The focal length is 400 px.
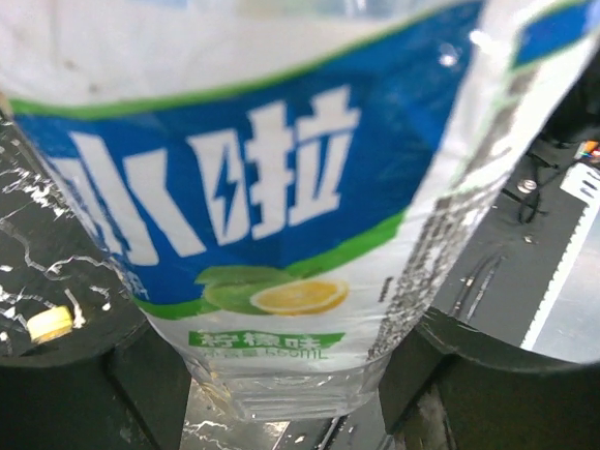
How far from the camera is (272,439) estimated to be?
363 mm

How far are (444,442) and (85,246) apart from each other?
0.363 m

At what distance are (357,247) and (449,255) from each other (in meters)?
0.018

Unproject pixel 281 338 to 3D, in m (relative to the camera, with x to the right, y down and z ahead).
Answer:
(-0.004, 0.023, 0.080)

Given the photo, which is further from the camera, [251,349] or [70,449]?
[251,349]

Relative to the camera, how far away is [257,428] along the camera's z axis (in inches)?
14.22

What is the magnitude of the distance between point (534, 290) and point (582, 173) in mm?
138

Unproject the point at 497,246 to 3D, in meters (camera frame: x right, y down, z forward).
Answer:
(0.197, 0.022, 0.406)

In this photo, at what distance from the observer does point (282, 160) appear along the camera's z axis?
0.048 m

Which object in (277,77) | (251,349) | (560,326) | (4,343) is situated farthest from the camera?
(560,326)

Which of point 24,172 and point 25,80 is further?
point 24,172

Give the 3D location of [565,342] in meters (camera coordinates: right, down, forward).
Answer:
(0.264, 0.118, 0.405)

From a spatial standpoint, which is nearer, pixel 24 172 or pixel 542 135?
pixel 24 172

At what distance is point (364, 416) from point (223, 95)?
0.390 m

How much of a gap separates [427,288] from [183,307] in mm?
44

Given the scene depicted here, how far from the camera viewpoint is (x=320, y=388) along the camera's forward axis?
4.20 inches

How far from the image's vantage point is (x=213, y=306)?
0.070m

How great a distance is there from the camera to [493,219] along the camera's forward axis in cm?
41.1

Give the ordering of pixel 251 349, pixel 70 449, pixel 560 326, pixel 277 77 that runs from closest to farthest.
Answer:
pixel 277 77 < pixel 70 449 < pixel 251 349 < pixel 560 326

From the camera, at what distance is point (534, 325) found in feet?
1.319

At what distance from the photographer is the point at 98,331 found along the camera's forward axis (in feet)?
0.280

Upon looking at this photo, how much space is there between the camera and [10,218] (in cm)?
35.5

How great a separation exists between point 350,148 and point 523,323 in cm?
42.7
